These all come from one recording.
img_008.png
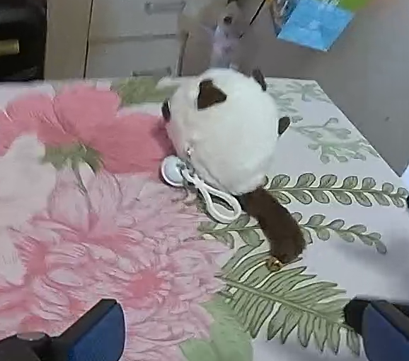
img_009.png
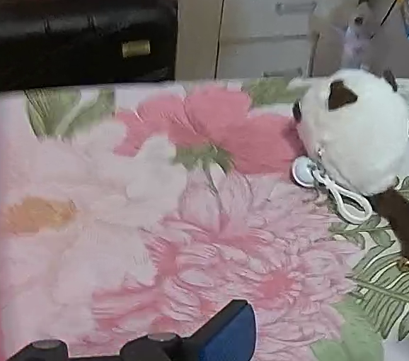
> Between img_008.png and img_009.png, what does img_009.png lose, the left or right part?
right
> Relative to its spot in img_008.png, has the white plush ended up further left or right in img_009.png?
right
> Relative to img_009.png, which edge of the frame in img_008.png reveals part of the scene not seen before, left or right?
right
